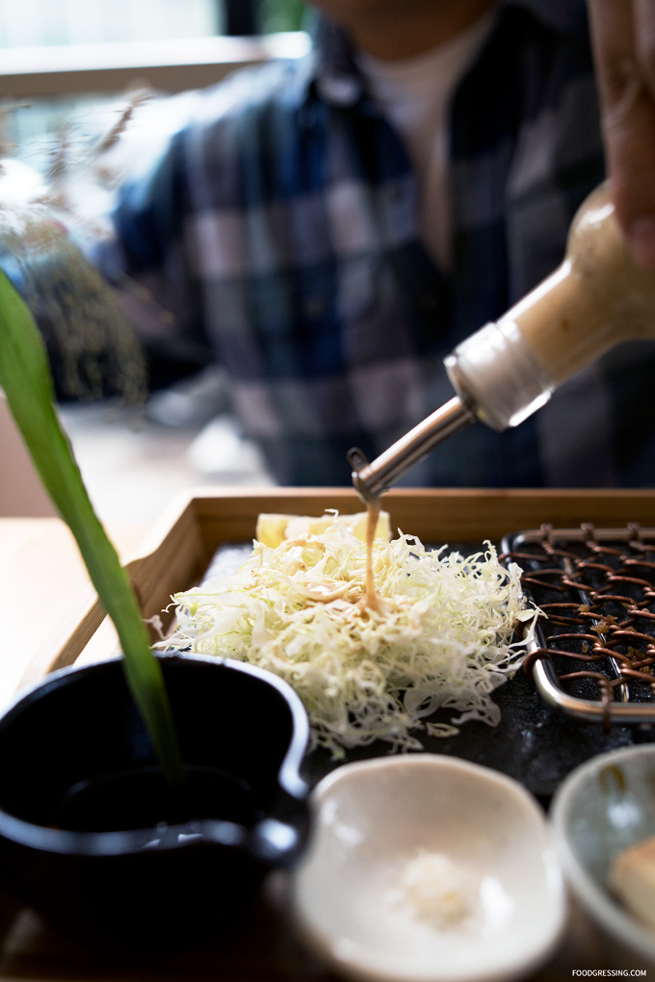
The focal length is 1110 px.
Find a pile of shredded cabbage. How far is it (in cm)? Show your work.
Location: (366, 642)
Edge pixels: (178, 609), (519, 651)
Size in the image = √((519 - 178)² + (651 - 609)²) = 344 px
Real size ≈ 12.7 cm
Depth = focal length × real size / size in the image = 1110 × 12.7 / 344 = 41.0 cm
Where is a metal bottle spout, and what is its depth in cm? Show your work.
Location: (406, 450)
Edge pixels: (354, 487), (468, 406)
Size in the image = √((468 - 354)² + (487 - 406)²) = 140 px
Real size ≈ 4.9 cm
Depth = focal length × real size / size in the image = 1110 × 4.9 / 140 = 38.9 cm
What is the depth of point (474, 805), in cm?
32.6
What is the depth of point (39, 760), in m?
0.349
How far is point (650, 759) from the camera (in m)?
0.327
